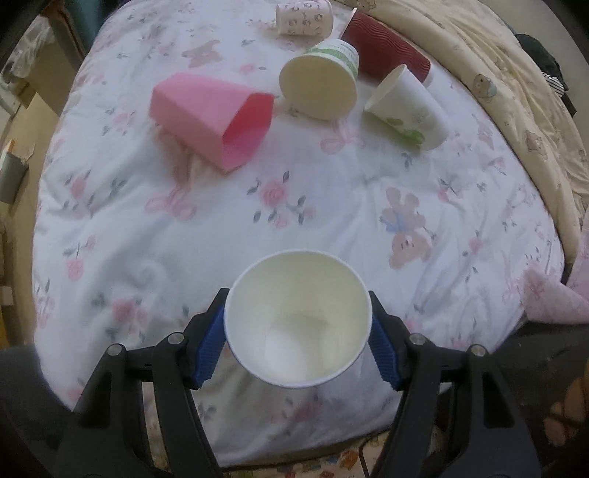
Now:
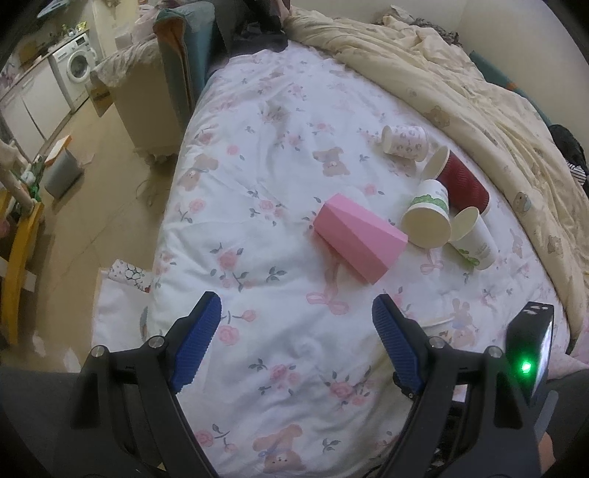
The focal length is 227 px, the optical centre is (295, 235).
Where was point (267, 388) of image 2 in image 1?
[117, 332]
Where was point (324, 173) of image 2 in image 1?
[189, 66]
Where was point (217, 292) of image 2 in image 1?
[70, 225]
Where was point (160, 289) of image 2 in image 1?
[34, 238]
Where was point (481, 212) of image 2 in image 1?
[420, 79]
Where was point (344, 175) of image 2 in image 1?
[214, 62]
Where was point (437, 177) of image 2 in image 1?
[340, 37]
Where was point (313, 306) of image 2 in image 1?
[151, 215]
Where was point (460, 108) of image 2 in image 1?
out of view
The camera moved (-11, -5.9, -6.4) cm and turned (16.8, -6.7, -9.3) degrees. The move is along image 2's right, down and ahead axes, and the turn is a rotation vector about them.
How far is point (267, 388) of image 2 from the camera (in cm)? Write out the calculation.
Same point in image 1: (117, 332)
Lens distortion: too large to triangulate
Depth by eye: about 17.7 cm
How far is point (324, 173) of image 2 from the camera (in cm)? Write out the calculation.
Same point in image 1: (189, 66)
Lens distortion: too large to triangulate
Depth by eye: about 31.4 cm
